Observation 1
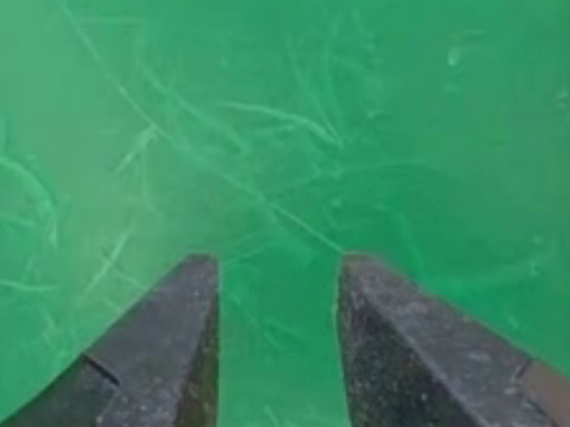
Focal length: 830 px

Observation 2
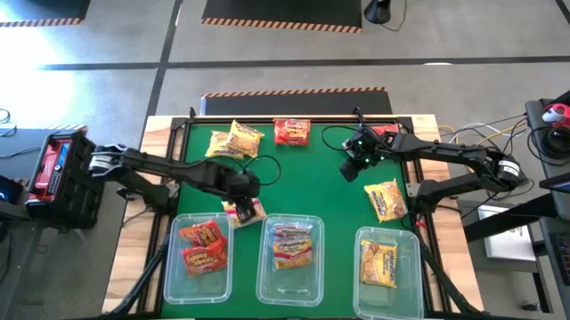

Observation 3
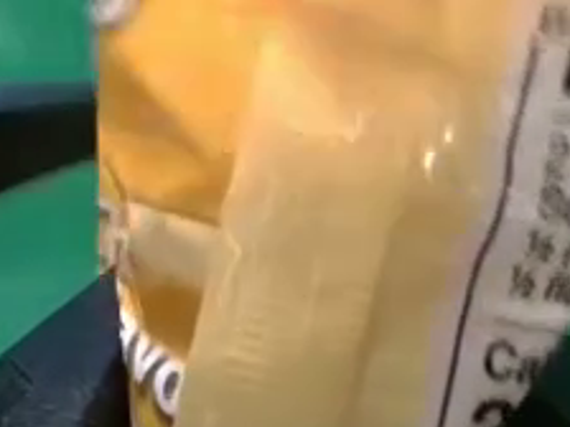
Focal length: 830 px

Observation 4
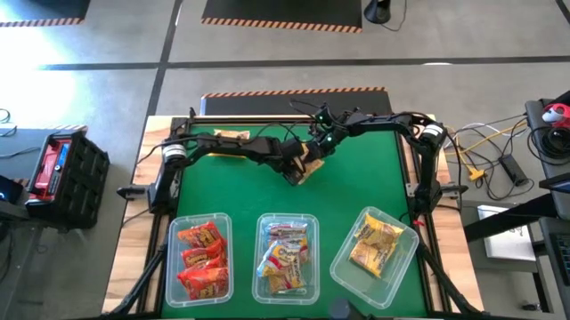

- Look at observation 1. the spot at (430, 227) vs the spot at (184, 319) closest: The spot at (184, 319).
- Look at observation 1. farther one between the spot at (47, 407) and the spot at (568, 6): The spot at (568, 6).
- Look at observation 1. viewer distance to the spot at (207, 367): 8.1 cm.
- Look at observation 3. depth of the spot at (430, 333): 6.6 cm.
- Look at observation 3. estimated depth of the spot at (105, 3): 6.9 cm.
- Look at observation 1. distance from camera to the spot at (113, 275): 19.6 cm.
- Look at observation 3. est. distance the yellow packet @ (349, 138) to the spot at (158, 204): 1.8 cm.
